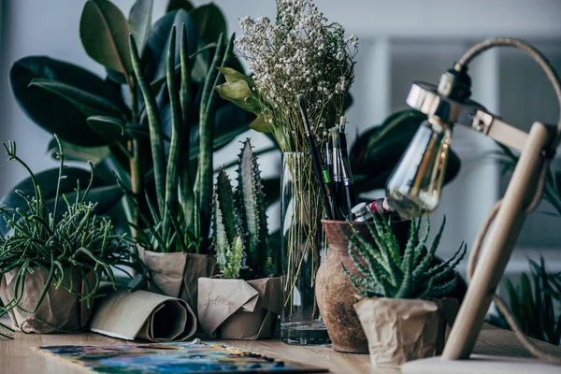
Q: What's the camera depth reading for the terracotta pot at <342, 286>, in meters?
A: 1.34 m.
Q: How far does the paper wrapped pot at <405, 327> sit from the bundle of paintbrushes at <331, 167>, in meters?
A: 0.29 m.
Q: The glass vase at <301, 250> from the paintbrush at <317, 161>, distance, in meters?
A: 0.13 m.
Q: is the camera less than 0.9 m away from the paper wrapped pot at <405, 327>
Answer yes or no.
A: No.
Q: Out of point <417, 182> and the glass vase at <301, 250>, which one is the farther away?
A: The glass vase at <301, 250>.
